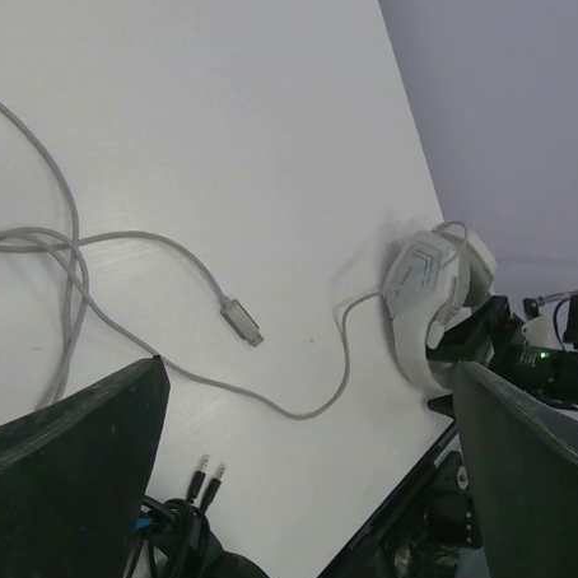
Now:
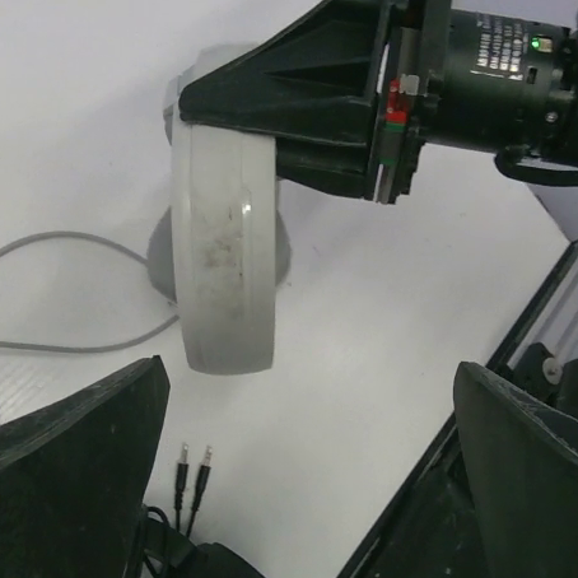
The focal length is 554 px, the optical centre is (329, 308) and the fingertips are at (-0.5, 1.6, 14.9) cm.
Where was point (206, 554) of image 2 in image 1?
[236, 557]
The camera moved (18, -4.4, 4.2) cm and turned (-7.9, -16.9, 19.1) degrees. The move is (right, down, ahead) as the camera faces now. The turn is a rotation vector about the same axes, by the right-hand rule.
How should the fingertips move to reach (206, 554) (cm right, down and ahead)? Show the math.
Same point in image 1: (236, 557)
Lens distortion: small
Corrected for the turn = (236, 557) rotated by (7.9, 16.9, -19.1) degrees = (470, 463)
Shift in x = 470 - 206 = 264 px
Pixels from centre = 470 - 329 = 141 px
Depth = (focal length · move right - pixels from centre · move ahead) / shift = (554 · 18 - 141 · 4.2) / 264 = (9972 - 592.2) / 264 = 9379.8 / 264 = 35.5 cm
Right of the camera = (x - centre x) · depth / focal length = (206 - 329) · 35.5 / 554 = -7.9 cm
Down from the camera = (y - centre y) · depth / focal length = (554 - 308) · 35.5 / 554 = 15.8 cm
Offset = (right, down, depth) - fingertips = (-7.9, 15.8, 35.5) - (-0.5, 1.6, 14.9) = (-7.4, 14.2, 20.6) cm
Between the fingers? no
